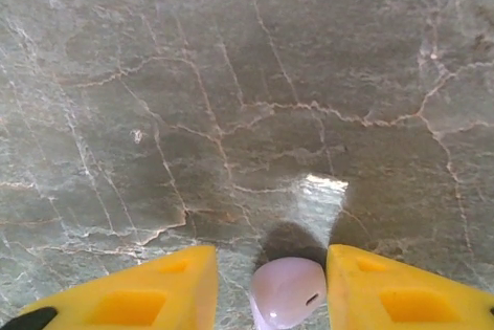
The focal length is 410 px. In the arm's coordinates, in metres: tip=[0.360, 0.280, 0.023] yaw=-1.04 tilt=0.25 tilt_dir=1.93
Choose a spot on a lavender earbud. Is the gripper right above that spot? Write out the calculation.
Lavender earbud: at (288, 289)
Going straight down, the gripper lands at: (271, 262)
Offset right in the image: about 0.005 m
Offset up in the image: about -0.001 m
Image right, in the arm's axes = (cos(yaw), sin(yaw)) = (cos(-1.04), sin(-1.04)) = (0.506, -0.862)
Image up, in the arm's axes = (-sin(yaw), cos(yaw)) = (0.862, 0.506)
Move = offset right * image right + offset up * image up = 0.005 * (0.506, -0.862) + (-0.001) * (0.862, 0.506) = (0.002, -0.005) m
Target = tip + move = (0.360, 0.280) + (0.002, -0.005) = (0.362, 0.275) m
Distance to move = sqrt(0.002^2 + (-0.005)^2) = 0.005 m
Lined up (within 0.02 m)? 0.005 < 0.02, so yes
